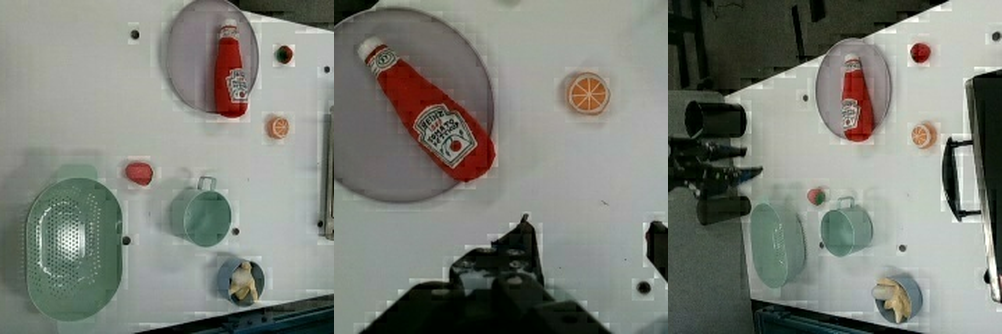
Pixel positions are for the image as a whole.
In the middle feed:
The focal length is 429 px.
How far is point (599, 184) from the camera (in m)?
0.555
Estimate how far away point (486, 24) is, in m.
0.541
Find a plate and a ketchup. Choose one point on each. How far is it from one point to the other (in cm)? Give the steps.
Plate: at (347, 138), depth ≈ 52.4 cm
Ketchup: at (429, 121), depth ≈ 48.0 cm
Offset across the image ≈ 10.9 cm
Depth offset = 52.4 − 48.0 = 4.4 cm
Distance = √(offset across the image² + depth offset²) = √(10.9² + 4.4²) = 11.8 cm
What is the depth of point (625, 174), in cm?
56.0
